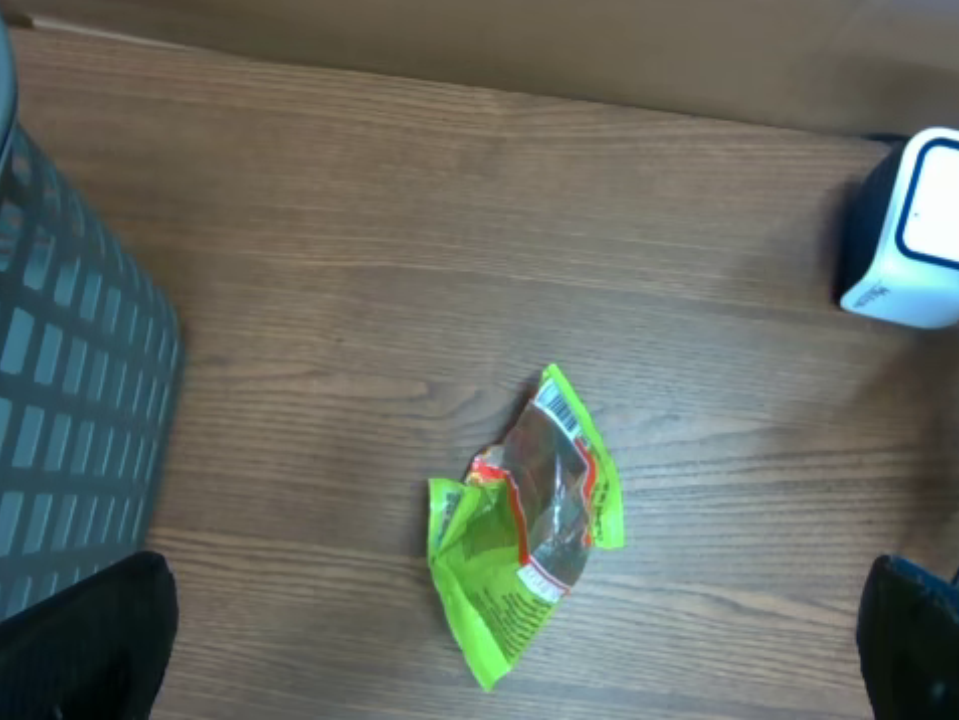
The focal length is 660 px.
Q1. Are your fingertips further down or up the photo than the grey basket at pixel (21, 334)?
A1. down

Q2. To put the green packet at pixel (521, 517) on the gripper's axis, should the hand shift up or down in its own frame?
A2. down

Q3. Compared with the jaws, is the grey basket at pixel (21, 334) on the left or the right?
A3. left

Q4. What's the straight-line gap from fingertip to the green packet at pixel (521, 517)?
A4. 31.6 cm

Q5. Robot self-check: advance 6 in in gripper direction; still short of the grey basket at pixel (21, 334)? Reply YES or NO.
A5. YES

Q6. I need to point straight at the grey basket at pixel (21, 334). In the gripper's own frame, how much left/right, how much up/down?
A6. left by 20.7 cm; down by 3.9 cm

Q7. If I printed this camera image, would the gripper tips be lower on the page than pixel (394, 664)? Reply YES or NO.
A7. NO

